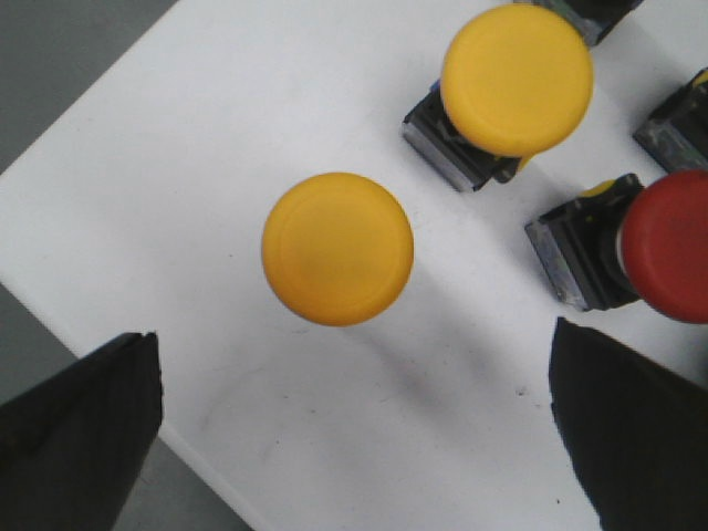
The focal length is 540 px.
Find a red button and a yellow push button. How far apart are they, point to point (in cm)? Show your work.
Red button: at (664, 245), depth: about 13.5 cm
Yellow push button: at (336, 247), depth: about 13.5 cm
Gap across the image: about 8.1 cm
Depth gap = 13.5 - 13.5 = 0.0 cm
Straight-line distance = sqrt(gap across the image^2 + depth gap^2) = sqrt(8.1^2 + 0.0^2) = 8.1 cm
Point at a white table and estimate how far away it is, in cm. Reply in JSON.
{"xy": [199, 143], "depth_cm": 20.7}
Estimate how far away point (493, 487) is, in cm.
20.4
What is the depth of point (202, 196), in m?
0.206
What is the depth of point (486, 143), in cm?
13.7
